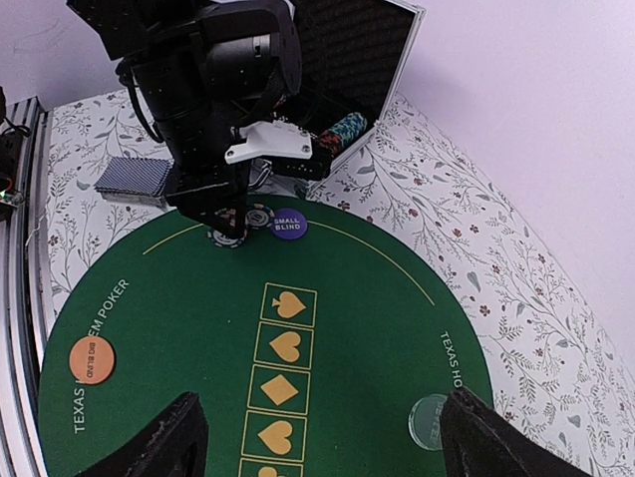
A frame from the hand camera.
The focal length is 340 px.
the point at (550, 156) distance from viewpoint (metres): 0.458
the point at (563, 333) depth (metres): 0.404
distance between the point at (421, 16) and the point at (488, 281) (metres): 0.379
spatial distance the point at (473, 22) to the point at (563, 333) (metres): 0.552
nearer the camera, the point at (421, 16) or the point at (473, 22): point at (421, 16)
